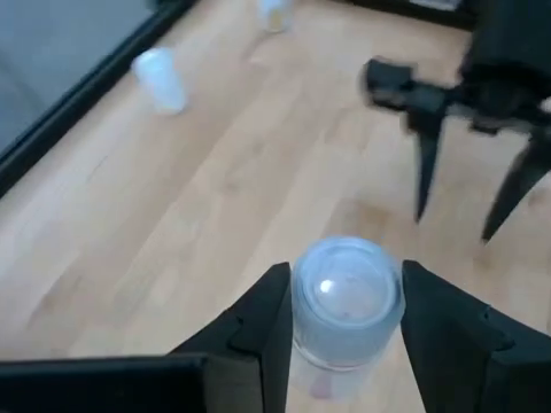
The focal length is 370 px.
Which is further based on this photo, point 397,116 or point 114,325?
point 397,116

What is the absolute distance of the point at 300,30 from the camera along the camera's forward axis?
1.517 feet

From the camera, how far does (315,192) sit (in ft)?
1.120

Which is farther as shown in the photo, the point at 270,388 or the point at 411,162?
the point at 411,162

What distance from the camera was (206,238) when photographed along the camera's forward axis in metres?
0.331

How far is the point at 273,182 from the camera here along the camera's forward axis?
35.2 cm

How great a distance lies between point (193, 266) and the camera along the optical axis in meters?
0.318

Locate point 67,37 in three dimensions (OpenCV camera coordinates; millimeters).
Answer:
(-1031, -843, 1952)

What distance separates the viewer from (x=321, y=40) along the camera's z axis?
448mm

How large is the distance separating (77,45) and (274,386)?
2321mm

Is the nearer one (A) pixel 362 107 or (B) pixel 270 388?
(B) pixel 270 388

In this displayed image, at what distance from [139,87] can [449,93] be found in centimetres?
34.3

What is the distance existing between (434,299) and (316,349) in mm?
40

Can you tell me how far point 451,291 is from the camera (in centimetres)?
7.9

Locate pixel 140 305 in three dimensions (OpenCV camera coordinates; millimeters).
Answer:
(-106, 79, 306)

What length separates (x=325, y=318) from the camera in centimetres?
9.5

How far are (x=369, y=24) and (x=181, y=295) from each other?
0.384m

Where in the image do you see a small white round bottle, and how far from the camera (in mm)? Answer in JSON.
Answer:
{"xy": [344, 301], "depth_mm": 98}
